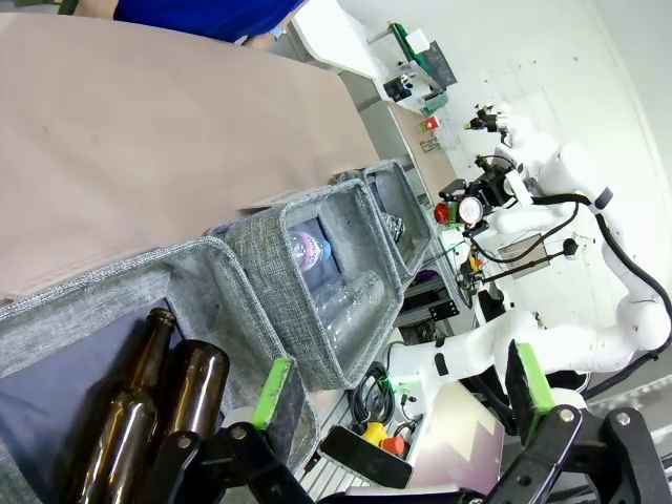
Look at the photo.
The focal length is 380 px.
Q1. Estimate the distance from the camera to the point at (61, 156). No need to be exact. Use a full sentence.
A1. The point at (61, 156) sits 0.29 metres from the camera.

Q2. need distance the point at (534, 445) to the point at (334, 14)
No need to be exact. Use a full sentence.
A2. The straight-line distance between the point at (534, 445) and the point at (334, 14) is 1.64 metres.

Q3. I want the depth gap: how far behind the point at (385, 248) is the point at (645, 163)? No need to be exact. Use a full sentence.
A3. The point at (645, 163) is farther from the camera than the point at (385, 248) by 1.55 metres.

